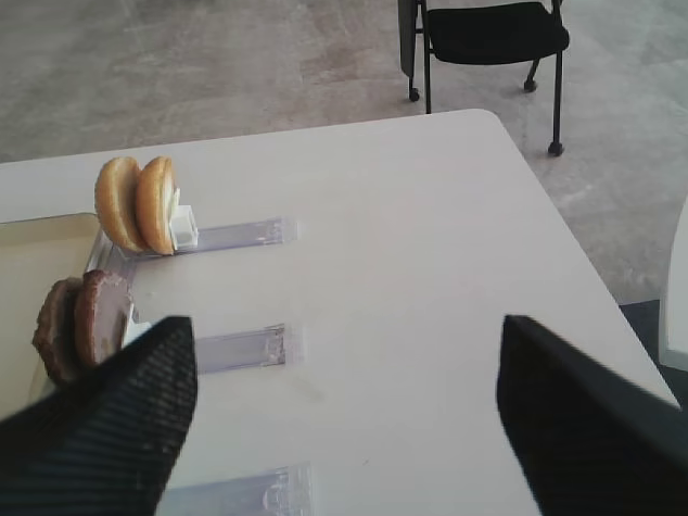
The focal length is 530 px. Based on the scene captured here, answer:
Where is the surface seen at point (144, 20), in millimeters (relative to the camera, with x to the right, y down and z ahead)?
(-1289, -1540, 3421)

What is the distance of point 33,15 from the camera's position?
3625mm

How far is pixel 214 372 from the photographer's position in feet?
1.46

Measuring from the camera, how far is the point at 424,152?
651 mm

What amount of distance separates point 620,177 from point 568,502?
2.09 m

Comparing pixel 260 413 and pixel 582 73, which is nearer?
pixel 260 413

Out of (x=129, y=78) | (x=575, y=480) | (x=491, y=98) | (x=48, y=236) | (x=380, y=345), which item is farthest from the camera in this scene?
(x=129, y=78)

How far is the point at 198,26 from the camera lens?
3286 mm

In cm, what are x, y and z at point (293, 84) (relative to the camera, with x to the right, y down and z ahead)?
(-25.3, -87.1, 263.7)

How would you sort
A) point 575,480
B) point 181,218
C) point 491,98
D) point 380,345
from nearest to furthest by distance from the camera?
point 575,480 → point 380,345 → point 181,218 → point 491,98

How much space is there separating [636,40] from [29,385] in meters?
3.15

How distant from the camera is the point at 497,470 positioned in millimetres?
369

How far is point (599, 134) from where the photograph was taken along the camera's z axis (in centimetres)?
213.2

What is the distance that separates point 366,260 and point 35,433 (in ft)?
1.50

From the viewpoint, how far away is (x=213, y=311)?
0.49 m

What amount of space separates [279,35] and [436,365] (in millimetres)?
3050

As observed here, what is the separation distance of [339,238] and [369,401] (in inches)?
7.49

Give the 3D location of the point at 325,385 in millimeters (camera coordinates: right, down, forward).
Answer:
(-15, 101, 427)

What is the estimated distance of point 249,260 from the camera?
53.7 centimetres

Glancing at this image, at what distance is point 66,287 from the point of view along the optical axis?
0.40m

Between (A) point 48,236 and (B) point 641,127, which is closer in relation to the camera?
(A) point 48,236

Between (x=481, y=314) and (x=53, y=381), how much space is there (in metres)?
0.34

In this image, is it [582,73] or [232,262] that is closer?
[232,262]
